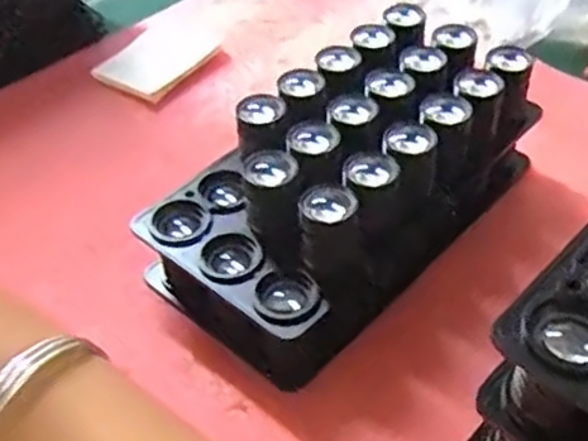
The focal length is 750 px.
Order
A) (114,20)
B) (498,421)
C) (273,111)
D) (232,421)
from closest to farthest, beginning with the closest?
(498,421) → (232,421) → (273,111) → (114,20)

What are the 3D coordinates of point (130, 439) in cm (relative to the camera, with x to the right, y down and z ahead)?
(-5.4, 7.3, 25.0)

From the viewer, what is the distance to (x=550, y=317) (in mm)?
210

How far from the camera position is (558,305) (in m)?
0.21

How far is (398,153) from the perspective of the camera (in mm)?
310

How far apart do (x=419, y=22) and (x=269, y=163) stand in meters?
0.14

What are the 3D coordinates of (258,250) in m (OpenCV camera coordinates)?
(-0.015, 0.013, 0.319)

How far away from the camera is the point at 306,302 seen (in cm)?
30.4

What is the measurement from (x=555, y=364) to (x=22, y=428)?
6.61 inches

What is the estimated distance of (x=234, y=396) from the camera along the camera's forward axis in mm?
311

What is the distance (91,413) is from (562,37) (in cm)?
38.0

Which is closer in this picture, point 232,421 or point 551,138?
point 232,421

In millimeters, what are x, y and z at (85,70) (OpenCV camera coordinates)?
(-128, -92, 464)

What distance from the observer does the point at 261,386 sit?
1.101 ft

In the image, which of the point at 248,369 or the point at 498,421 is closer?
the point at 498,421

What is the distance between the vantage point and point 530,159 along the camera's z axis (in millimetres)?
408

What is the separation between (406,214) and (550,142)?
0.15 metres

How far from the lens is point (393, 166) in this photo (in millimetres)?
304

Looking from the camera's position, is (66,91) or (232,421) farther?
(66,91)

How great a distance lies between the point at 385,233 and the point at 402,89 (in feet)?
0.24

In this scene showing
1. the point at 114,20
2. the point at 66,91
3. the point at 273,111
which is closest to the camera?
the point at 273,111

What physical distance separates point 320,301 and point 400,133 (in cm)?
8.2

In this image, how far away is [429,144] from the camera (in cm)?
31.5
